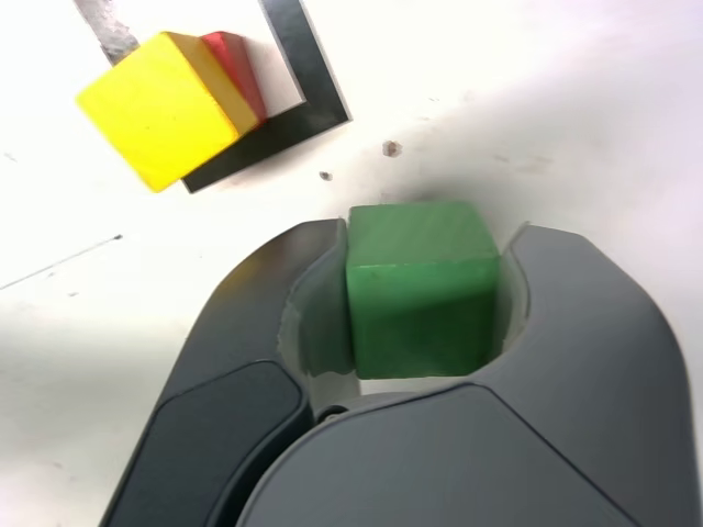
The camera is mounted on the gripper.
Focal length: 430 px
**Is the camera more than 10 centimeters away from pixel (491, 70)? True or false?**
True.

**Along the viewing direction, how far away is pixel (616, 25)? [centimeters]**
21.0 centimeters, roughly.

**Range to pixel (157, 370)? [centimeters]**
That's 29.0 centimeters.

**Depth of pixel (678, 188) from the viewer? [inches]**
I'd estimate 9.7 inches.

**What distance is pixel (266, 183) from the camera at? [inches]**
Its depth is about 9.4 inches.

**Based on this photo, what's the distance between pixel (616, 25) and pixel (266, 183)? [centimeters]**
That's roughly 19.5 centimeters.

